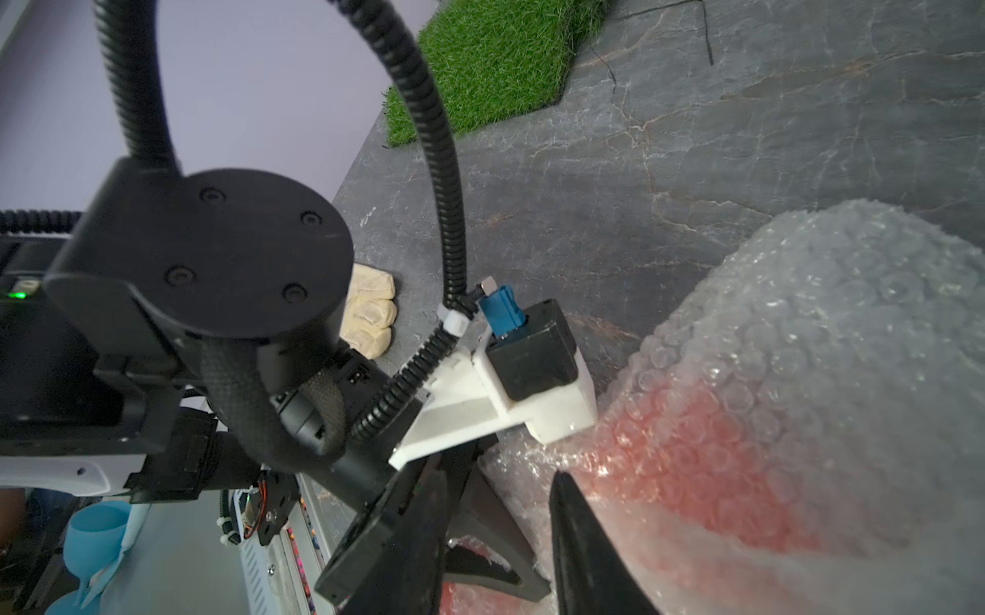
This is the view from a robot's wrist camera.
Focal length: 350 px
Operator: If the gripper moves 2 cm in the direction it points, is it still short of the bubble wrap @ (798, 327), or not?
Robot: yep
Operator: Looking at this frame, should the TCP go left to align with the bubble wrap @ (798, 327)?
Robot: nope
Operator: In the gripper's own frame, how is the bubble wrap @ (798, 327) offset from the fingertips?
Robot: right by 10.1 cm / up by 2.8 cm / forward by 3.8 cm
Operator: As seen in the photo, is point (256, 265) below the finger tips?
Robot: nope
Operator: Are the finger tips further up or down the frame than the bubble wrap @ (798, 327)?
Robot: down
